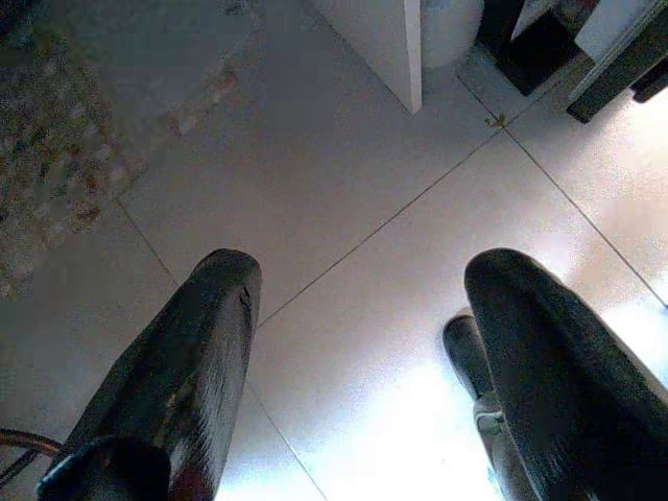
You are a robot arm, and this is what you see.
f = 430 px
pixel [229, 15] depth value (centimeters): 73.3
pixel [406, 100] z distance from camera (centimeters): 61.5
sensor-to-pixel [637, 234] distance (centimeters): 58.3
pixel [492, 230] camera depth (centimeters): 62.3
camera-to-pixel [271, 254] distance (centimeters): 68.7
